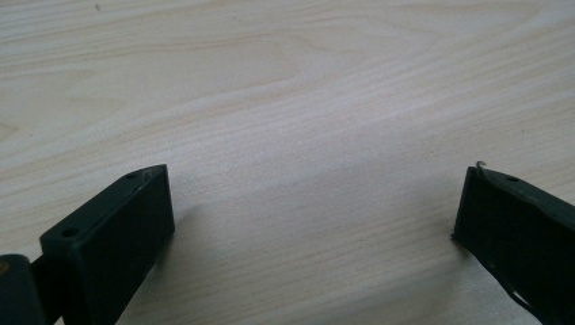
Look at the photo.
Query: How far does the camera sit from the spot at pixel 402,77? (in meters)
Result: 0.127 m
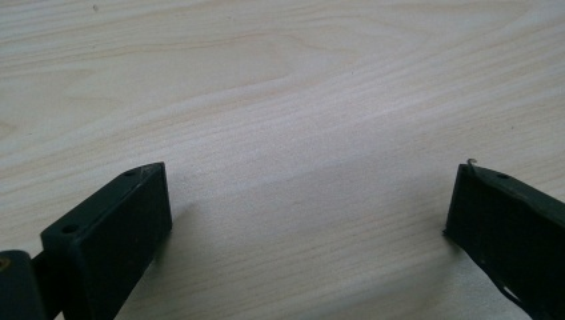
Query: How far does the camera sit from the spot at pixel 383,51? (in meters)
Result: 0.134 m
